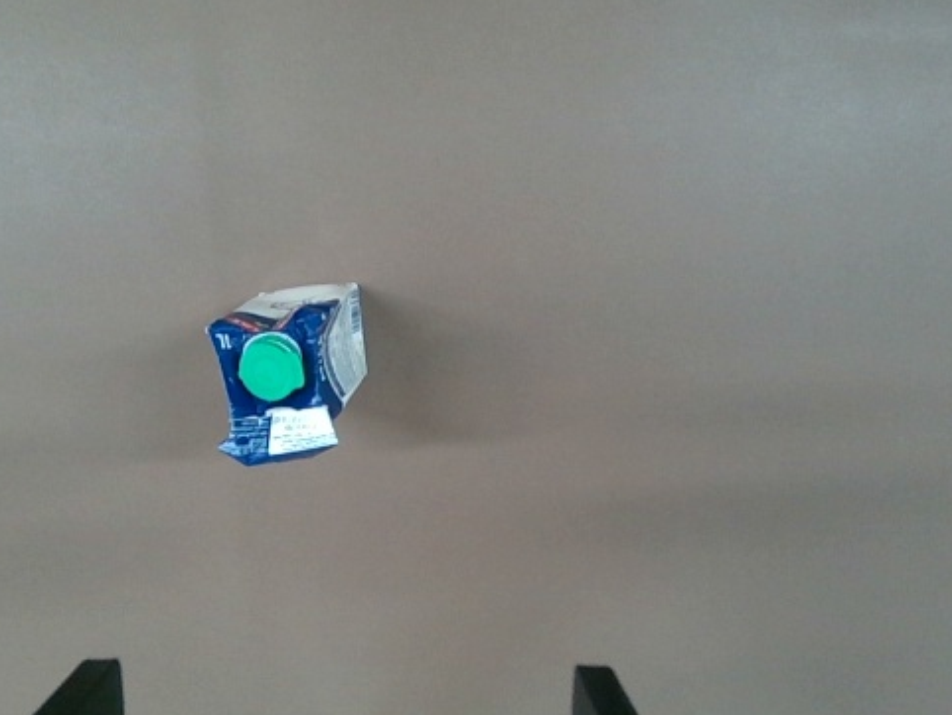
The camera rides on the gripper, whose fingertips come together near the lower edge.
Operator: side-to-side offset of the green cap at pixel [271, 368] from fingertips
In millimeters, please.
Robot: Left 55 millimeters
Operator: how much further does the gripper need to advance to be level with the green cap at pixel [271, 368]
In millimeters, please.
Robot: 233 millimeters
Operator: Work out whether, in its camera frame, the gripper shifts up or down to point straight at the green cap at pixel [271, 368].
Robot: Up
